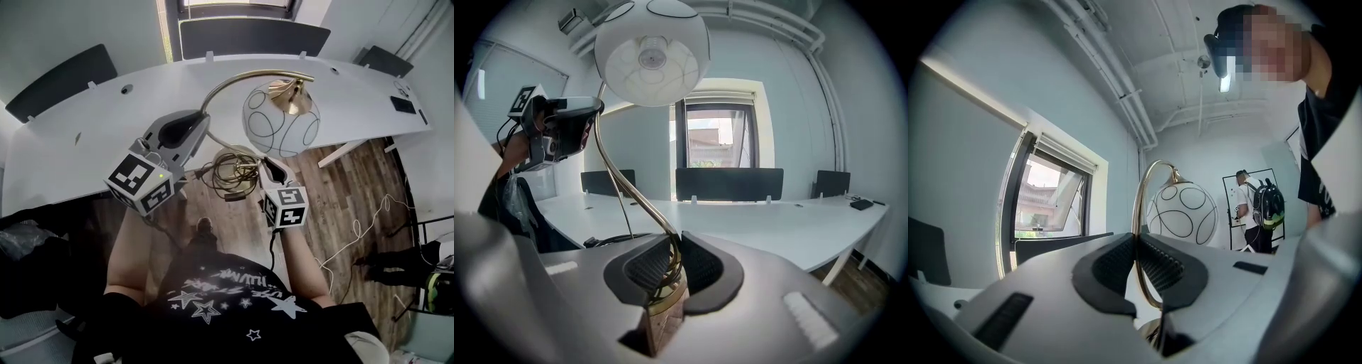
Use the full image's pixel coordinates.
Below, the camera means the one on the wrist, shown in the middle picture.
Distance, the spot at pixel (637, 190) to the spot at pixel (618, 143)?
A) 541 mm
B) 1110 mm
-> A
Distance, the spot at pixel (756, 160) to the spot at pixel (752, 160)?
A) 23 mm
B) 9 mm
C) 37 mm
D) 14 mm
-> C
Distance, the spot at pixel (696, 139) to the spot at pixel (686, 121)?
A) 46 mm
B) 100 mm
C) 216 mm
D) 21 mm
-> C
For this image, is the spot at pixel (674, 240) less than 50 mm away from the camera?
A) Yes
B) No
-> B
What depth does the camera see the spot at pixel (618, 143) at?
A) 1000 mm
B) 493 mm
-> A
please estimate depth for the spot at pixel (637, 190)
A) 450 mm
B) 674 mm
C) 1012 mm
D) 300 mm
-> C
